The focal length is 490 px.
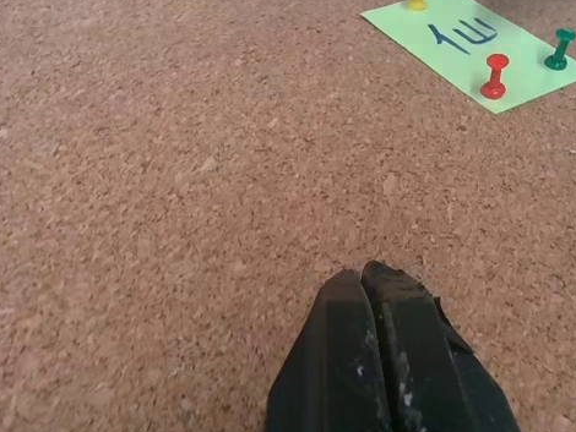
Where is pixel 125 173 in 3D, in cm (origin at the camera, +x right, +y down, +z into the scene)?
(-4.2, -1.1, 13.0)

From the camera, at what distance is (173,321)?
0.328 ft

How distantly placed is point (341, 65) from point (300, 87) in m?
0.019

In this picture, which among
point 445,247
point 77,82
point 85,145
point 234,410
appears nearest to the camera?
point 234,410

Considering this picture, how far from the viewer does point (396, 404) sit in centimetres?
6.0

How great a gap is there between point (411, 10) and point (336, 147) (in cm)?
9.1

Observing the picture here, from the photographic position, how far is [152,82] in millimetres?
158

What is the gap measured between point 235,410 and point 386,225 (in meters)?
0.055

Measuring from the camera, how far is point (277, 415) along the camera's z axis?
67mm

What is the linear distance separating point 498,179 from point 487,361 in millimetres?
55

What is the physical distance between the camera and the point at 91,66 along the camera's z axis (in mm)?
165

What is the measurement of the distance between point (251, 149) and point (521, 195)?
73mm

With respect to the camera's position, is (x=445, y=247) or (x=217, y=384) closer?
(x=217, y=384)

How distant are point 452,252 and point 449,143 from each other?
1.59 inches

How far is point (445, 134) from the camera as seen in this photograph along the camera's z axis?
139mm

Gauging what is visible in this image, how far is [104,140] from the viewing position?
0.139m

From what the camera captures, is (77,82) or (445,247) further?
(77,82)

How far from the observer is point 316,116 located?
0.145 m

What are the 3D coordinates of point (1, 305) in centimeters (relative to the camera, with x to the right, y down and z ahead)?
(-6.0, 1.9, 10.4)

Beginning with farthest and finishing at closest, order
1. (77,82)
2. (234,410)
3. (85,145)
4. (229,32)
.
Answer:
1. (229,32)
2. (77,82)
3. (85,145)
4. (234,410)

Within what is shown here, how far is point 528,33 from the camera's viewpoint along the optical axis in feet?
0.591

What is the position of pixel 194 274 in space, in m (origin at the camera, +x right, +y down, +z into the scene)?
(-0.021, 0.013, 0.108)
